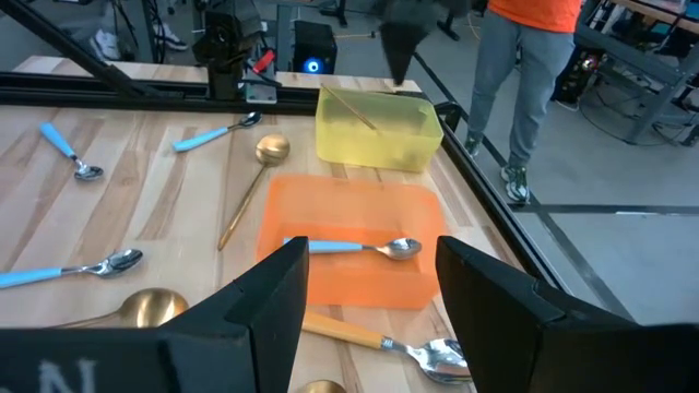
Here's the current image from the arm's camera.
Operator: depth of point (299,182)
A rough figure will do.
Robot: Around 0.4 m.
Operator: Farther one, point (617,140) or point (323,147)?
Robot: Point (617,140) is further away.
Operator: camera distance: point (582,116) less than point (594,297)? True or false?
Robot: false
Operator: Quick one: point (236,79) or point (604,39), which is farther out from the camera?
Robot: Point (604,39) is further.
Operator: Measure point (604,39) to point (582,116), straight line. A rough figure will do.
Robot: Best guess: 0.7 m.
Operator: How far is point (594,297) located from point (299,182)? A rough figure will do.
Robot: approx 1.7 m
